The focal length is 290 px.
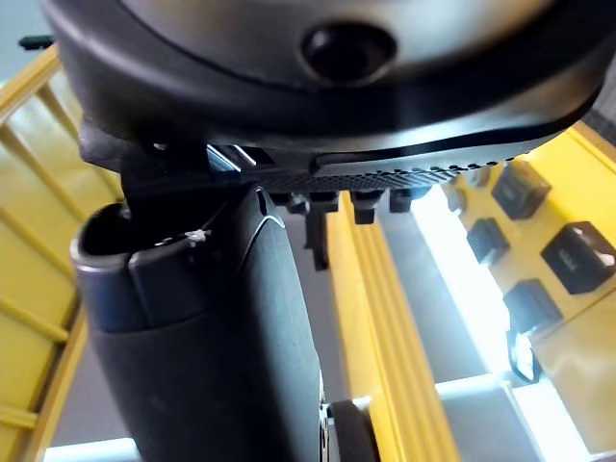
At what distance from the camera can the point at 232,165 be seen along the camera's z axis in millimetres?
75

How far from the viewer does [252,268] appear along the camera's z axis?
6.0cm

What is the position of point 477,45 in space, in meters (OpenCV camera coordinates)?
(0.027, -0.032, 0.048)

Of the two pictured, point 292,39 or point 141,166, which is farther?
point 141,166

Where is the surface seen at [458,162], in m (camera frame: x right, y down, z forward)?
(0.038, -0.019, 0.075)

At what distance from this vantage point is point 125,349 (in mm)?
49

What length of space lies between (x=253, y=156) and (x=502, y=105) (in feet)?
0.178

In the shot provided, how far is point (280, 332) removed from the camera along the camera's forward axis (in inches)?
2.71

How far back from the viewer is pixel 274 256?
0.073m

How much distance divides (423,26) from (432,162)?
0.035 meters

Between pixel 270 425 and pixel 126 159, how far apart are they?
0.221 ft

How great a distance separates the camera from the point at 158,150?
0.219ft

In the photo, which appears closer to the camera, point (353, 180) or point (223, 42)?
point (223, 42)

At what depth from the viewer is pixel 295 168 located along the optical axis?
0.079 m

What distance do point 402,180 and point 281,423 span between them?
73mm

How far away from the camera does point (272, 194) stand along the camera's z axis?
11.5 cm

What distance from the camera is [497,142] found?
0.066 m

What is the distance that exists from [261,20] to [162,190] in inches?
1.58

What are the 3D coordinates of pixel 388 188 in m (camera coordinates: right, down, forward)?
(0.026, -0.017, 0.102)

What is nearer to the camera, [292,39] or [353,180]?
[292,39]

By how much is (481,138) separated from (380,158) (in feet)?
0.071
